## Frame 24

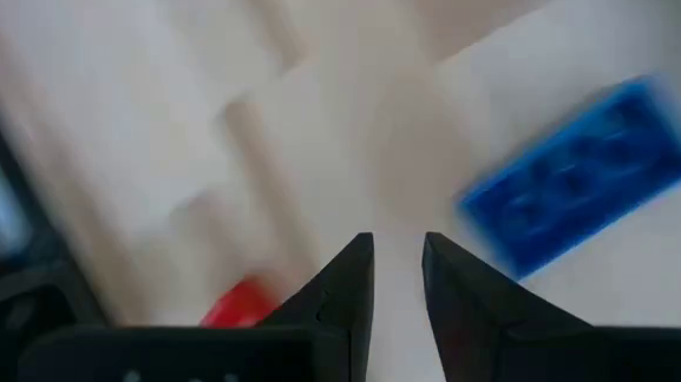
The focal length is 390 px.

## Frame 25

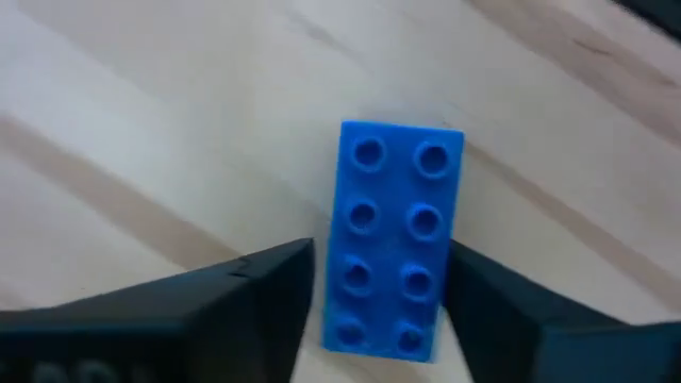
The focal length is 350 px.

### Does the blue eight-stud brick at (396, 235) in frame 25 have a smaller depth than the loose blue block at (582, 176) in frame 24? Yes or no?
yes

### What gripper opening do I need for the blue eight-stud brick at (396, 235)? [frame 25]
3.0 centimetres

